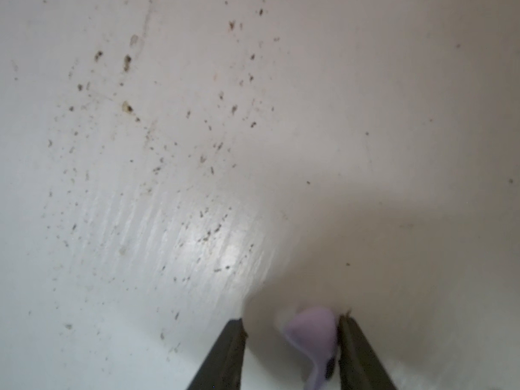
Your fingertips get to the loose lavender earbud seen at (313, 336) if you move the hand 0.008 metres to the right, 0.003 metres up and 0.002 metres back.
